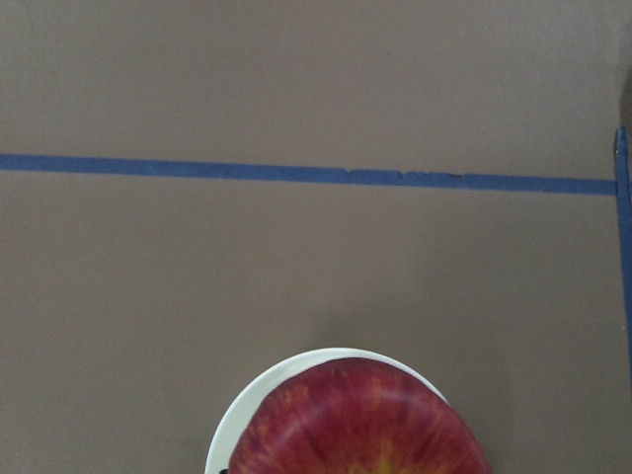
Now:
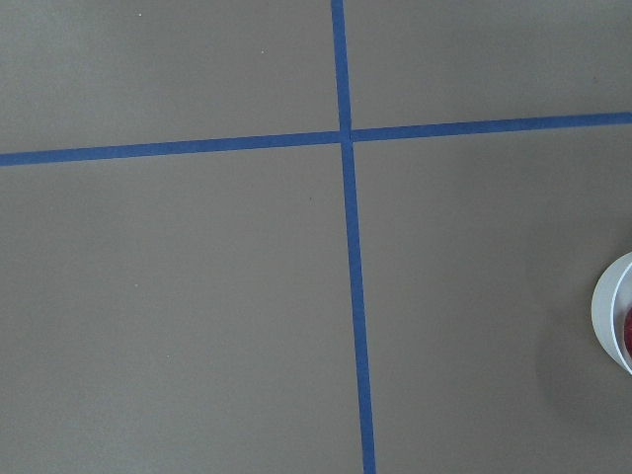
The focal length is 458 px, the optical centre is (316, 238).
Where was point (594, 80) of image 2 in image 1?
[300, 121]
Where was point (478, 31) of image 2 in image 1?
[156, 42]
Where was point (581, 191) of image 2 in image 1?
[262, 266]
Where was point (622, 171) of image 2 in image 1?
[323, 245]
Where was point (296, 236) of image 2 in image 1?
out of view
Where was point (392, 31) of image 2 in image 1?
[44, 31]
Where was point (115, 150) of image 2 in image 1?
out of view
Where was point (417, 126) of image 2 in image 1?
[51, 154]
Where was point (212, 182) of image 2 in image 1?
out of view
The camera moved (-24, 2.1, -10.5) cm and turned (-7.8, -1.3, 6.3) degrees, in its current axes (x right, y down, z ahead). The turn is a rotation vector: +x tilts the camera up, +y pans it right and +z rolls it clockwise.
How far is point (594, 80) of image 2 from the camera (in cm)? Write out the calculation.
Match in image 1: (300, 121)
Lens distortion: small
Without the rotation = (300, 121) rotated by (7.8, 1.3, -6.3) degrees = (293, 54)
Parallax in x = 293 − 594 = -301 px
Pixels from centre = 293 − 316 = -23 px
Depth = (focal length × move right − pixels from centre × move ahead) / parallax = (458 × (-24) − (-23) × (-10.5)) / (-301) = (-10992 − 241.5) / (-301) = -11233.5 / (-301) = 37.3 cm
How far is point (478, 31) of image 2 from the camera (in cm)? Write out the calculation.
Match in image 1: (156, 42)
Lens distortion: small
Without the rotation = (156, 42) rotated by (7.8, 1.3, -6.3) degrees = (132, -15)
Parallax in x = 132 − 478 = -346 px
Pixels from centre = 132 − 316 = -184 px
Depth = (focal length × move right − pixels from centre × move ahead) / parallax = (458 × (-24) − (-184) × (-10.5)) / (-346) = (-10992 − 1932) / (-346) = -12924 / (-346) = 37.4 cm
